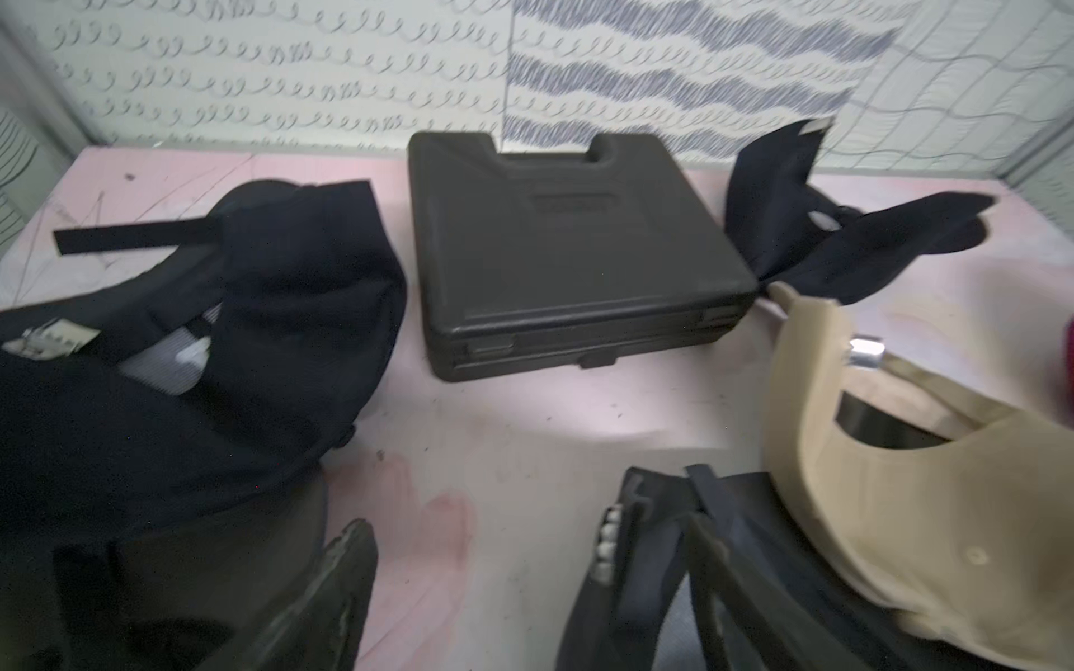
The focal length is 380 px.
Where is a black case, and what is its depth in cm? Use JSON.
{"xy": [579, 261], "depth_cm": 24.1}
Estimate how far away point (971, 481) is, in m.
0.216
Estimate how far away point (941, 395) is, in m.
0.237
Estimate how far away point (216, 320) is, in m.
0.211
